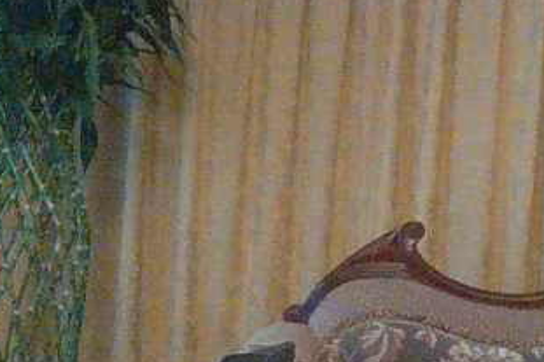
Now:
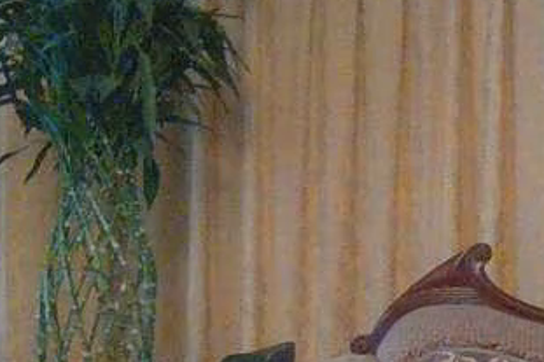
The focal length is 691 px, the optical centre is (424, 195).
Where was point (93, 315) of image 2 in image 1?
[23, 274]
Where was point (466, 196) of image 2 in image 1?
[402, 175]
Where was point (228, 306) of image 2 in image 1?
[160, 272]
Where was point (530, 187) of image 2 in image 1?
[465, 170]
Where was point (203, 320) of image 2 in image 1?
[134, 285]
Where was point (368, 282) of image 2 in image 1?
[302, 254]
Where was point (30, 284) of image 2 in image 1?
out of view
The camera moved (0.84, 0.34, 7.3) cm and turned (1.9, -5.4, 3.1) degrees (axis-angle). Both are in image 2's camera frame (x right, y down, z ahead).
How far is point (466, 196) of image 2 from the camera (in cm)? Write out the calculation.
Match in image 1: (402, 175)
Lens distortion: small
Without the rotation = (402, 175) rotated by (-1.9, 5.4, -3.1) degrees = (467, 197)
Disparity in x = 467 - 466 = 1 px, too small to triangulate
Depth by eye ≈ 238.9 cm
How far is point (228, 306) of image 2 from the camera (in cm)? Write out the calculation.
Match in image 1: (160, 272)
Lens distortion: small
Without the rotation = (160, 272) rotated by (-1.9, 5.4, -3.1) degrees = (236, 305)
Disparity in x = 236 - 228 = 8 px, too small to triangulate
Depth by eye ≈ 249.2 cm
